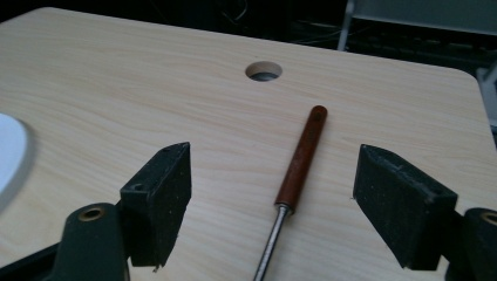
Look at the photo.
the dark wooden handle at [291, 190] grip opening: 1.6 cm
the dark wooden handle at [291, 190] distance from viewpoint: 19.4 cm
